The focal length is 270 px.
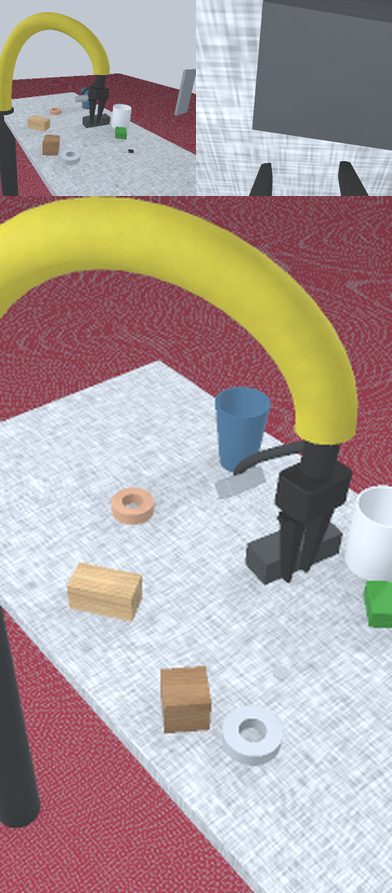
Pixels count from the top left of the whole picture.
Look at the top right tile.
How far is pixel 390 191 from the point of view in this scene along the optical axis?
0.19 meters

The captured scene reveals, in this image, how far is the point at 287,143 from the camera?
16.4 centimetres

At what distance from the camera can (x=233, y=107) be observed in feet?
0.48

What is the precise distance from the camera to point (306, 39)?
75 millimetres

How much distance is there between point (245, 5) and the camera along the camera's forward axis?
0.361ft

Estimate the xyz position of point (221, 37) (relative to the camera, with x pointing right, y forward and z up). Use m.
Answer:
(-0.033, 0.120, 0.027)

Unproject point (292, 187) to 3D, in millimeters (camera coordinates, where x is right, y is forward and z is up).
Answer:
(-1, 194, -64)

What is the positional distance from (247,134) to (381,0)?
0.355ft

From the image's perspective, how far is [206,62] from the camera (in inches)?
5.08

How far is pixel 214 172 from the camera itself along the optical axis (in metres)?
0.19

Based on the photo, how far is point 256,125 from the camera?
0.10m

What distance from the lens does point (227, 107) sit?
147mm

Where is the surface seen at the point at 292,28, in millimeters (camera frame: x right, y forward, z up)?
(-1, 73, 19)
